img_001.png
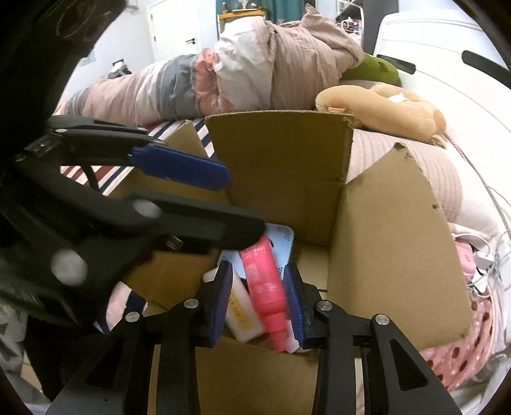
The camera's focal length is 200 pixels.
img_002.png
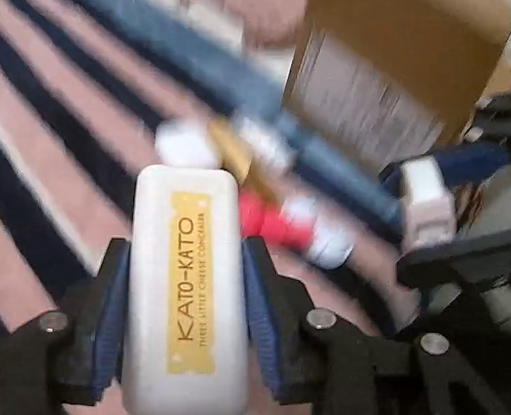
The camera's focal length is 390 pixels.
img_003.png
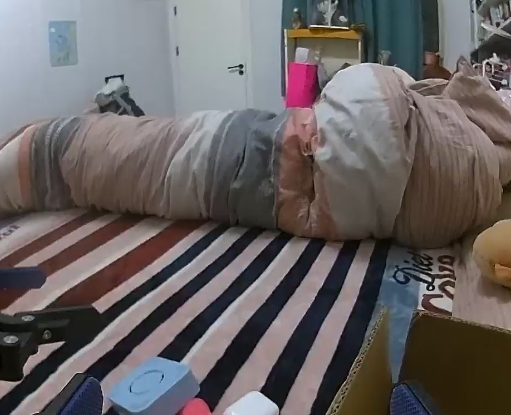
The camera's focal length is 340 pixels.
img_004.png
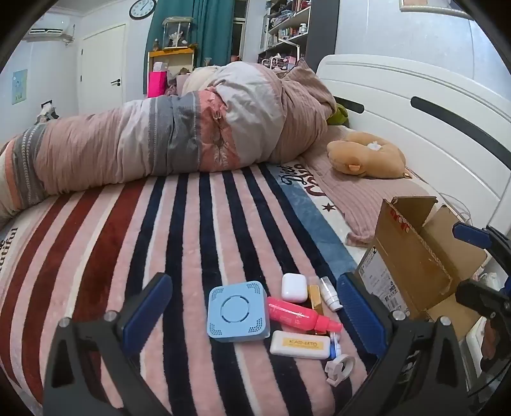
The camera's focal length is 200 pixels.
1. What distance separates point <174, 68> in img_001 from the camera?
19.0 inches
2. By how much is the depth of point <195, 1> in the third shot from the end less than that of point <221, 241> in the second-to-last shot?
9.5 inches
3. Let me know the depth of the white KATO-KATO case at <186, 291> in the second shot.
4.3 inches
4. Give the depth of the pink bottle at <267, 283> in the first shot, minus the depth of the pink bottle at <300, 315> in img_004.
-2.8 inches
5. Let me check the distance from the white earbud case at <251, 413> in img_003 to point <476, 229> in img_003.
22.1 inches
